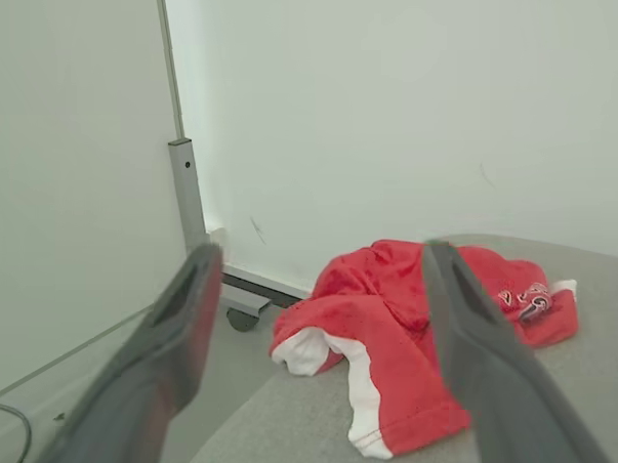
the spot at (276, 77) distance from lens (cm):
90
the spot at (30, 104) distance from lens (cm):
74
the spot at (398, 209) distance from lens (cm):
84
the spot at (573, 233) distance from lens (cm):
69
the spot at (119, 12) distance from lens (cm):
84
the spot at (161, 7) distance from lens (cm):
91
